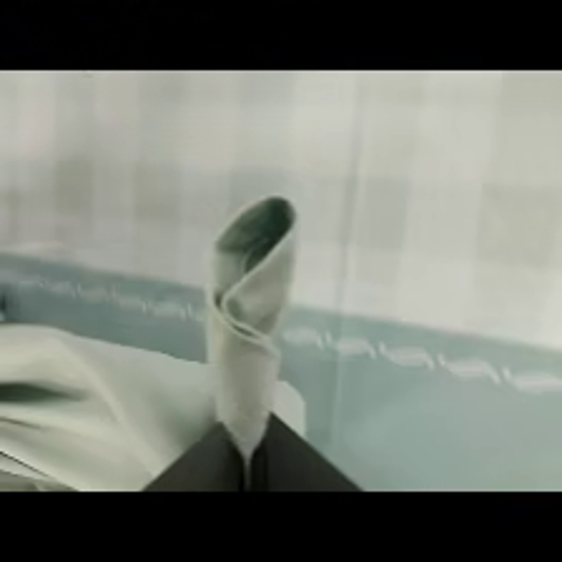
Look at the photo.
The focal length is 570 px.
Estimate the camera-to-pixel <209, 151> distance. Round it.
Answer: 38 cm from the camera.
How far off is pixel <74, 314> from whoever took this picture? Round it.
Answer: It's roughly 45 cm from the lens.
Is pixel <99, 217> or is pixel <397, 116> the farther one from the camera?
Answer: Pixel <99, 217> sits farther back.
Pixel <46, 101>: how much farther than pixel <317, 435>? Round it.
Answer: by 7 cm
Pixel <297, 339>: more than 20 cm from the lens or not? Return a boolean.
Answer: True
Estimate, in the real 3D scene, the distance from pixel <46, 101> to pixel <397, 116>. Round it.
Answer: About 27 cm apart.
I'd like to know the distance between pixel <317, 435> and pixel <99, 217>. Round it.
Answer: About 23 cm apart.
